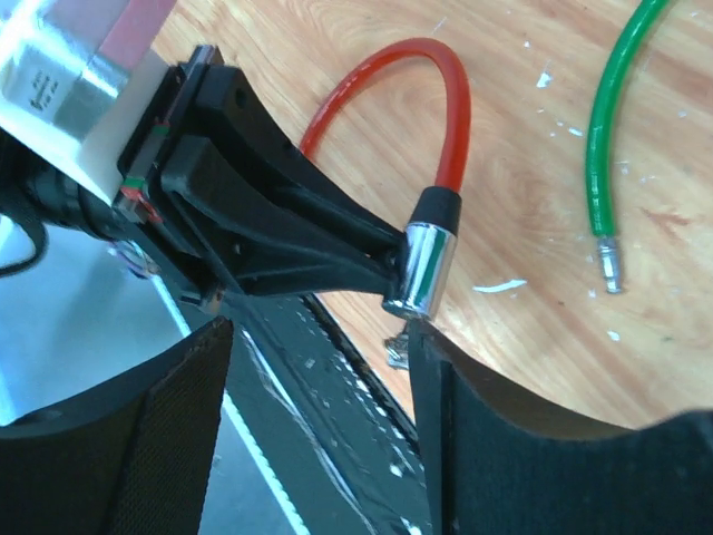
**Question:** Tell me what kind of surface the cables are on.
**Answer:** They are on a light brown surface with a wood-grain look, scattered with small white marks.

**Question:** How far do the fingertips need to slide left or right to match up with the cylinder at (426,268) (centimeters)? Count right as positive.
**Answer:** 4

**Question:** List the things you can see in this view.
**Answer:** I can see a red cable lock with a silver and black end, a green cable with a metal tip, a black robotic gripper, two dark gripper fingers at the bottom edge, and a wooden surface.

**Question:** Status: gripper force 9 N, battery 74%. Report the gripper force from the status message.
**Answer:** The gripper force is 9 N.

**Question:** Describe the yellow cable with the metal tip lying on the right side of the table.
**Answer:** The cable with the metal tip on the right is green, not yellow.

